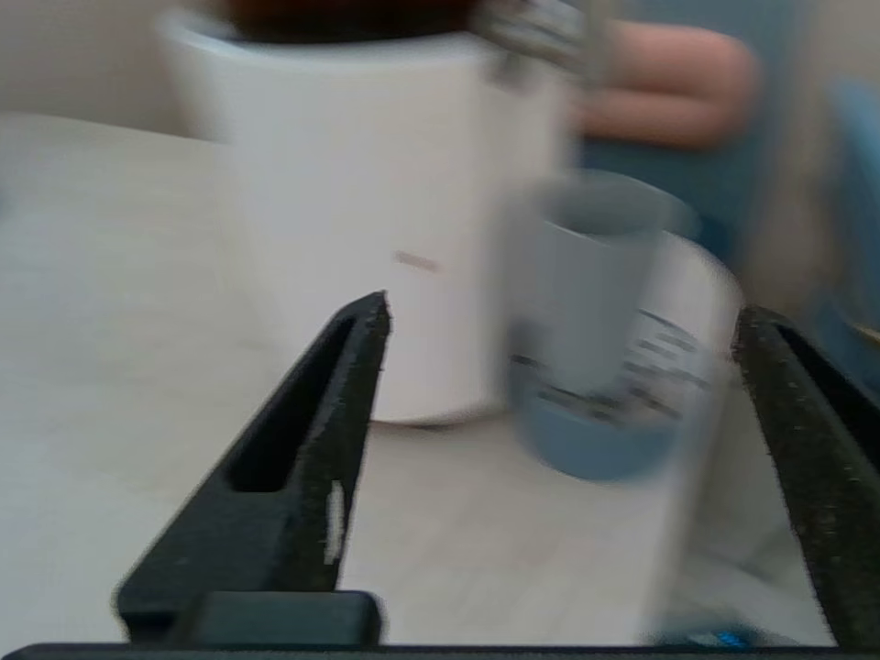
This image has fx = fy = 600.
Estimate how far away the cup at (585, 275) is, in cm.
34.4
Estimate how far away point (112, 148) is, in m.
0.831
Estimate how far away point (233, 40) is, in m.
0.272
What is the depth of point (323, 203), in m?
0.293
